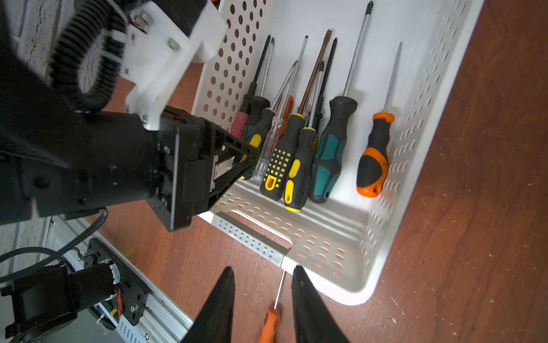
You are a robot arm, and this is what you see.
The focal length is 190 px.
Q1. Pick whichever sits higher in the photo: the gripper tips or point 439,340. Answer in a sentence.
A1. The gripper tips are higher in the photo.

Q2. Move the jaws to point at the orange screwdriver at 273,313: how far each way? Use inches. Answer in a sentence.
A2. Pointing the fingers straight at the orange screwdriver at 273,313 calls for a shift of 0.5 inches right and 6.6 inches down.

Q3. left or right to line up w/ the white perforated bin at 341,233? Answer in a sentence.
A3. Relative to the gripper, the white perforated bin is on the right.

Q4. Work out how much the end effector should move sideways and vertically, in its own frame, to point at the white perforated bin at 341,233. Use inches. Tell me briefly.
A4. Move the gripper 3.6 inches right and 2.9 inches down.

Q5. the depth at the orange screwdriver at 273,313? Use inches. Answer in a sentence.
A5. Looking through the camera, the orange screwdriver at 273,313 is about 9.2 inches away.

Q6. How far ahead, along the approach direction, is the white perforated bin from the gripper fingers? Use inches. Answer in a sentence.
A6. The gripper's remaining advance to be level with the white perforated bin is 4.0 inches.

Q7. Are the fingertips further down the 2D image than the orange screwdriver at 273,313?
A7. No.

